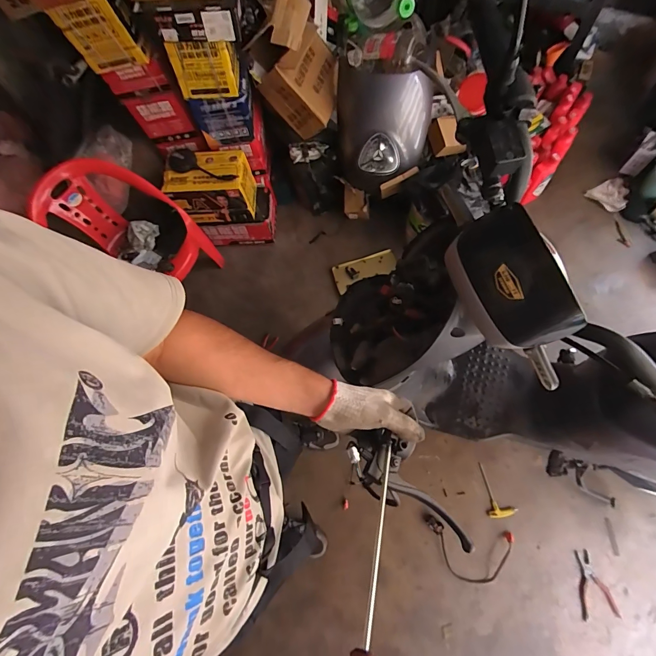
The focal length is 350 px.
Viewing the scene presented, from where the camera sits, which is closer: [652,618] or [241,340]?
[241,340]

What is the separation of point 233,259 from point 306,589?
1.424 meters

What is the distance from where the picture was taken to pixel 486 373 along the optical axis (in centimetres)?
117.7

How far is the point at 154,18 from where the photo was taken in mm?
985

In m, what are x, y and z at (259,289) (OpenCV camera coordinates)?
(-0.340, -0.191, 1.728)

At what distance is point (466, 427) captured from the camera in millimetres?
1122

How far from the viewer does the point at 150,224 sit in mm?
1404

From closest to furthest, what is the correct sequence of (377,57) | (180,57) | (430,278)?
(430,278), (180,57), (377,57)

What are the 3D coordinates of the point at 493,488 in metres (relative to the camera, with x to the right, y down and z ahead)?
(0.631, 0.612, 1.333)

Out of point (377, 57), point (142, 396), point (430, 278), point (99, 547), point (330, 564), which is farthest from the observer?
point (377, 57)

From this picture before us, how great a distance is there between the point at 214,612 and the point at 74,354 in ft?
0.802

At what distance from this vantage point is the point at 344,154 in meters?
1.615

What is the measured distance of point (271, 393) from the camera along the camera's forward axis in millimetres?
436

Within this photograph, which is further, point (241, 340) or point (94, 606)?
point (241, 340)

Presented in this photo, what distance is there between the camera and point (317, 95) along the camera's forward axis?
144.3cm

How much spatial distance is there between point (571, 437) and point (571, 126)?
4.648 ft

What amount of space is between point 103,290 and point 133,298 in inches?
1.33

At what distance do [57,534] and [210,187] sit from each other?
1434 millimetres

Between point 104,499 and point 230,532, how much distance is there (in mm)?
159

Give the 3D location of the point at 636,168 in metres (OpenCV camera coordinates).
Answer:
(1.522, -0.786, 1.727)

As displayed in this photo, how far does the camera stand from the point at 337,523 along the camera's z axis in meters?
1.321

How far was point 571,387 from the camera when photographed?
1046 millimetres

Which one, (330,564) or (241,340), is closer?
(241,340)
